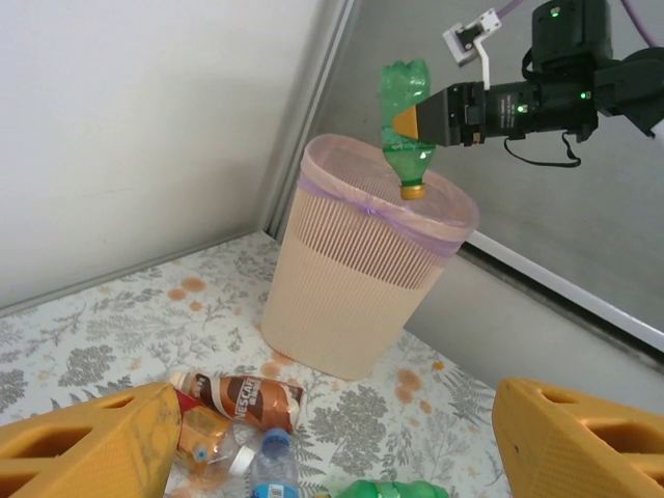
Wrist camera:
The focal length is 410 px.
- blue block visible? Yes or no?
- no
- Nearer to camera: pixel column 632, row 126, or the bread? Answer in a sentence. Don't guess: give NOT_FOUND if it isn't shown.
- NOT_FOUND
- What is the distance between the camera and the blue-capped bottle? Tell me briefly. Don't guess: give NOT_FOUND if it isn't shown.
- Maybe 0.445 m.
